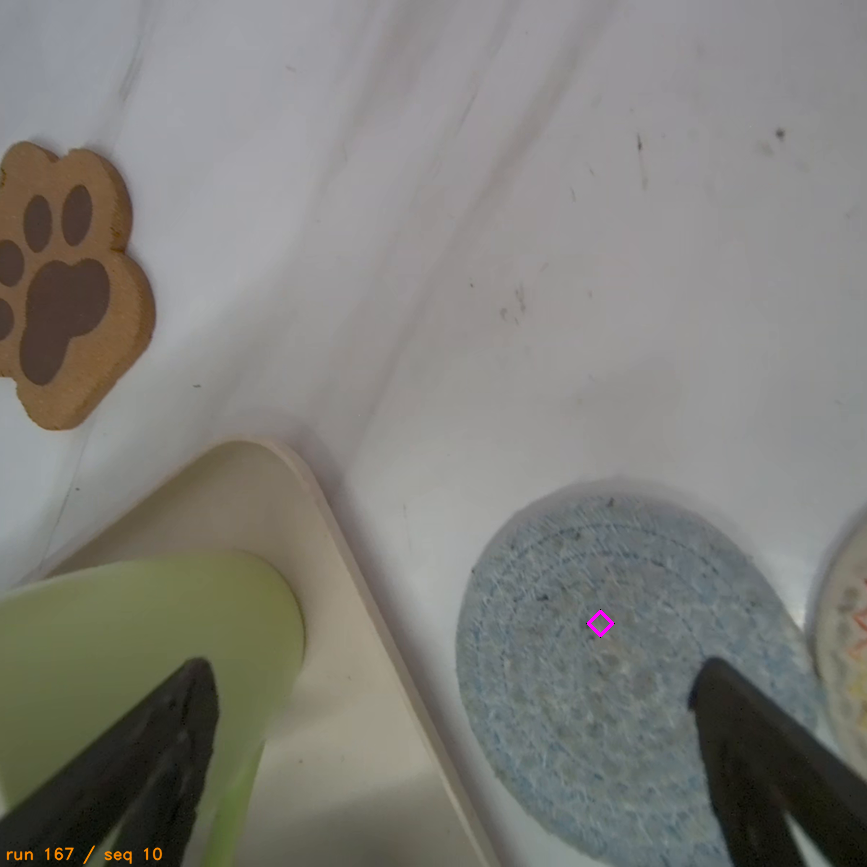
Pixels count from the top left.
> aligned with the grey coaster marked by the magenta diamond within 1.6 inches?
no
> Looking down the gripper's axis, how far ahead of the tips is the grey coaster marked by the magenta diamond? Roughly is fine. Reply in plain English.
Along the gripper's pointing direction, the grey coaster marked by the magenta diamond lies ahead of the fingertips by 2 inches.
